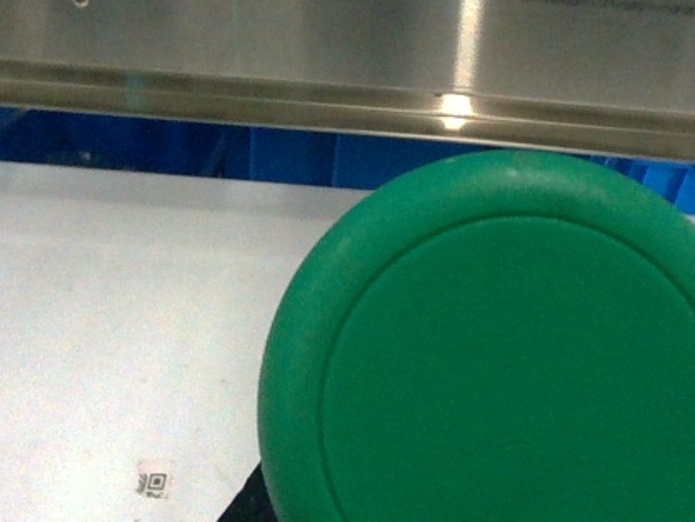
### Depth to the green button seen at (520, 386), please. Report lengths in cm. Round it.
6 cm

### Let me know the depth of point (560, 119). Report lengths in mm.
383 mm

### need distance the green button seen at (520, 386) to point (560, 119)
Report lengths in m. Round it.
0.35 m

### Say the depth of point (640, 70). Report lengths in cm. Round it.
35 cm

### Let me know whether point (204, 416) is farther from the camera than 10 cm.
yes

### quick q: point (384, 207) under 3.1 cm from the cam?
no

